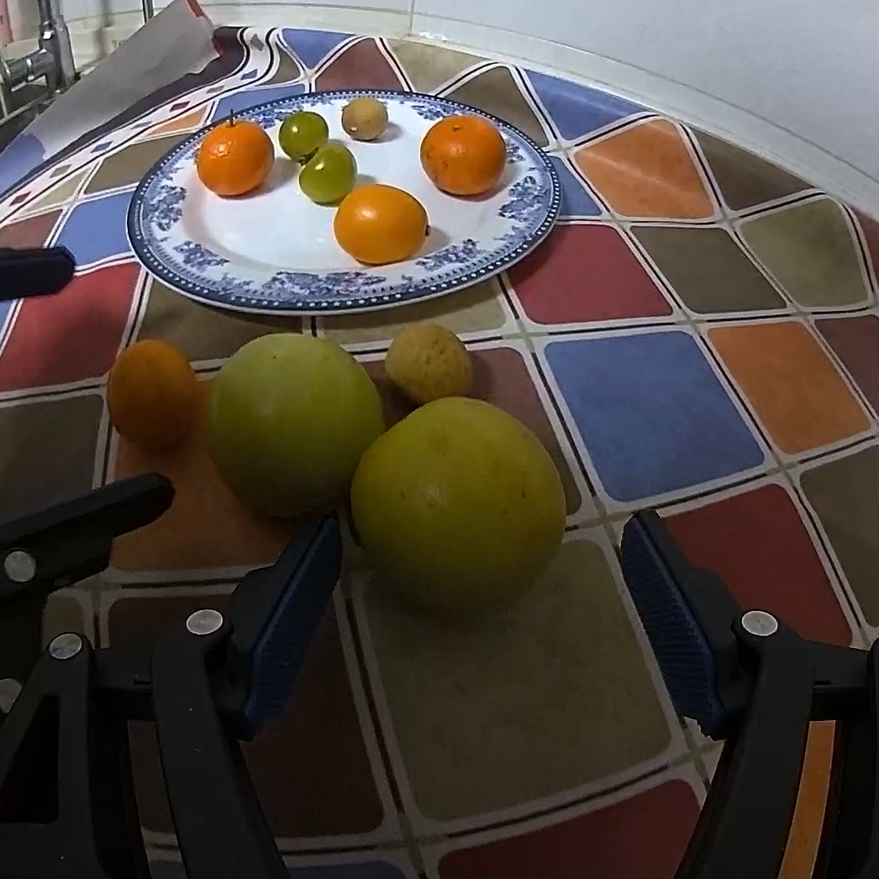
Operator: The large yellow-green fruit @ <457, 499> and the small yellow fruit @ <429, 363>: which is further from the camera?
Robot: small yellow fruit
